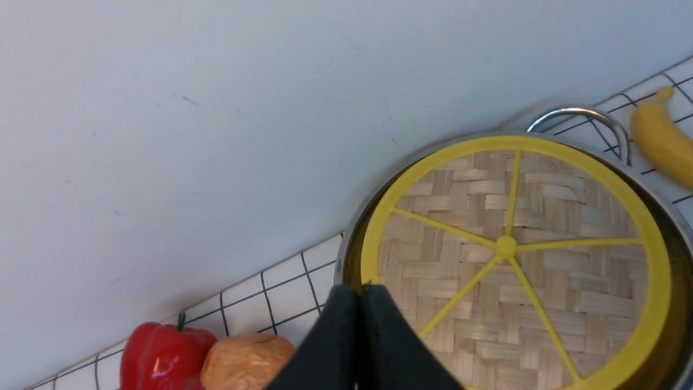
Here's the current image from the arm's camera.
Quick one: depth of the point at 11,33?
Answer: 24.7 centimetres
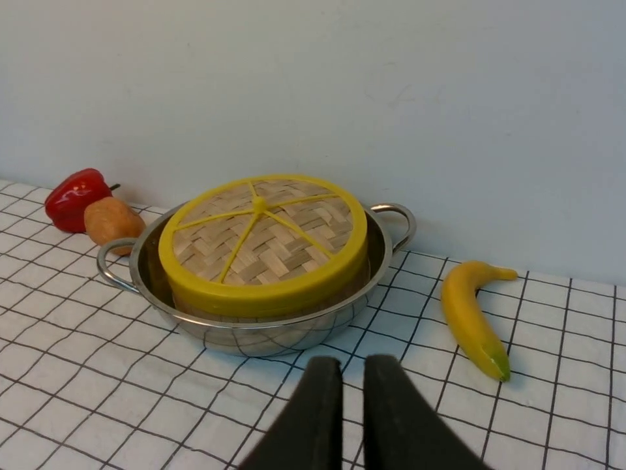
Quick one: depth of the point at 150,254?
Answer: 66.2 centimetres
